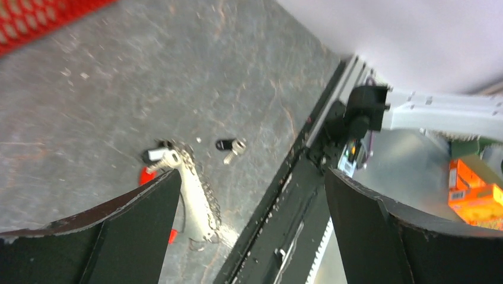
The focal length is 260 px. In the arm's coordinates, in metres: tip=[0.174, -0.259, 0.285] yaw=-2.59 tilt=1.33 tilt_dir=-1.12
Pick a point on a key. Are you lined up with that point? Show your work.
Key: at (238, 144)
Going straight down, the gripper lands at: (179, 226)
Offset right in the picture ≈ 0.088 m
Offset up in the picture ≈ 0.148 m
Picture right, in the arm's axes = (cos(yaw), sin(yaw)) = (cos(-2.59), sin(-2.59)) = (-0.852, -0.524)
Picture up, in the arm's axes = (-sin(yaw), cos(yaw)) = (0.524, -0.852)
Move = offset right × picture right + offset up × picture up = 0.088 × (-0.852, -0.524) + 0.148 × (0.524, -0.852) = (0.003, -0.172) m
Goal = tip + move = (0.174, -0.259) + (0.003, -0.172) = (0.177, -0.431) m
Distance to move = √(0.003² + (-0.172)²) = 0.172 m
Lined up (within 0.02 m)? 0.172 ≥ 0.02, so no
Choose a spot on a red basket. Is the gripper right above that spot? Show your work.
Red basket: at (32, 18)
Going straight down, the gripper lands at: (179, 226)
Offset right in the picture ≈ -0.238 m
Offset up in the picture ≈ 0.257 m
Picture right, in the arm's axes = (cos(yaw), sin(yaw)) = (cos(-2.59), sin(-2.59)) = (-0.852, -0.524)
Picture up, in the arm's axes = (-sin(yaw), cos(yaw)) = (0.524, -0.852)
Move = offset right × picture right + offset up × picture up = -0.238 × (-0.852, -0.524) + 0.257 × (0.524, -0.852) = (0.337, -0.094) m
Goal = tip + move = (0.174, -0.259) + (0.337, -0.094) = (0.511, -0.353) m
Distance to move = √(0.337² + (-0.094)²) = 0.350 m
Lined up (within 0.02 m)? 0.350 ≥ 0.02, so no
